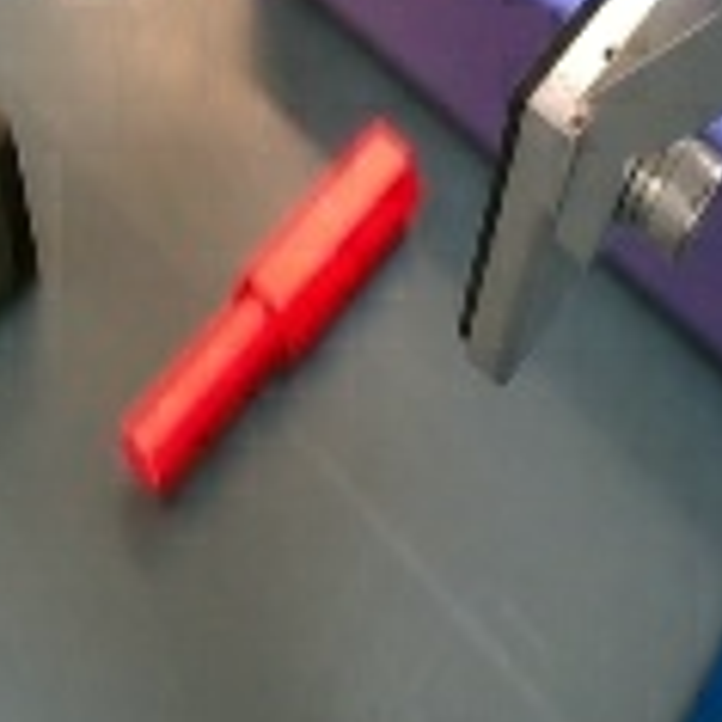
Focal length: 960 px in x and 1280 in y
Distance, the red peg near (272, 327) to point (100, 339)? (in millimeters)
About 49 millimeters apart.
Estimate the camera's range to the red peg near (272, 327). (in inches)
The red peg near (272, 327) sits about 9.7 inches away.
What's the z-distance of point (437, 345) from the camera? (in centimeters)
Roughly 27.0 centimeters.
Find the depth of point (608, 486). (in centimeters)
The depth is 25.9 centimeters.
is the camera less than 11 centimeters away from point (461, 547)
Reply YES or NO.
NO
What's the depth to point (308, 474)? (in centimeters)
Around 24.9 centimeters.
